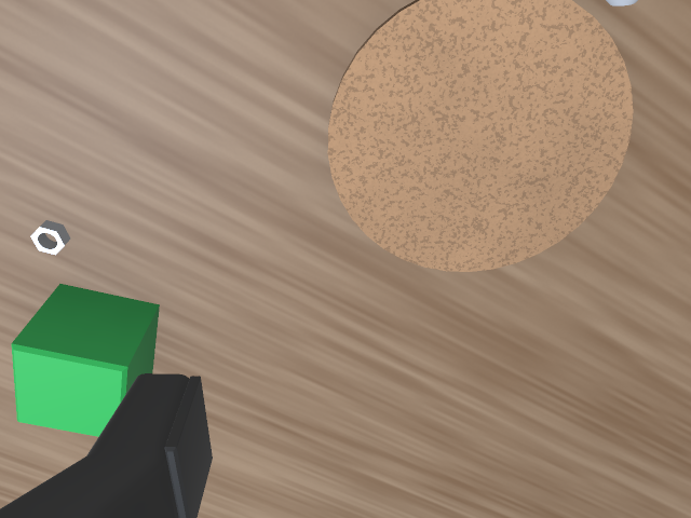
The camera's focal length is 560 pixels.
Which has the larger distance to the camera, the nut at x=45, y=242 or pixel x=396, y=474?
pixel x=396, y=474
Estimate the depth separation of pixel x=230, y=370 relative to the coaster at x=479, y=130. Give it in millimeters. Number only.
58
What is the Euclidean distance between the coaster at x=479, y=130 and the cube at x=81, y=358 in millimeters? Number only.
141
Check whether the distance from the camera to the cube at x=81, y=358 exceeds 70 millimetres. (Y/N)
Y
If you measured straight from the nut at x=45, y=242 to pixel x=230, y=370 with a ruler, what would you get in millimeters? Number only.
82
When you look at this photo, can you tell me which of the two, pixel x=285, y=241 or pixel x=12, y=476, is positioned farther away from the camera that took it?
pixel x=12, y=476
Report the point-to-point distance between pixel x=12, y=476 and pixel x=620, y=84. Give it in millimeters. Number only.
295
